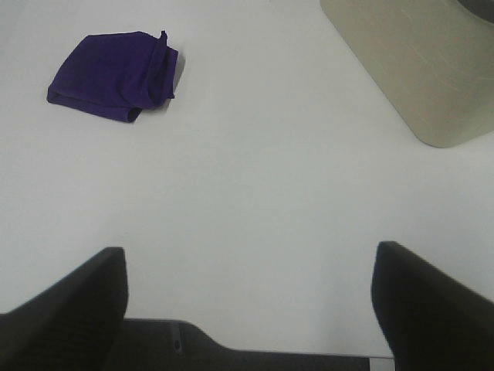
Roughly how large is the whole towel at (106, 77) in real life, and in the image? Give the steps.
Actual span ≈ 18.3 cm
Edges: (53, 79), (181, 75)
Apparent span = √((181 - 53)² + (79 - 75)²) = 128 px
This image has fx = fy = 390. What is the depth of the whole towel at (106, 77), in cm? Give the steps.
Depth = focal length × actual span / apparent span = 390 × 18.3 / 128 = 55.8 cm
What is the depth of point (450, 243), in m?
0.402
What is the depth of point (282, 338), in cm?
37.5
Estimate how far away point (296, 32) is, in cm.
56.9
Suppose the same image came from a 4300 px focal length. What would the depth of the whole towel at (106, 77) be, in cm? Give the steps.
Depth = focal length × actual span / apparent span = 4300 × 18.3 / 128 = 614.8 cm
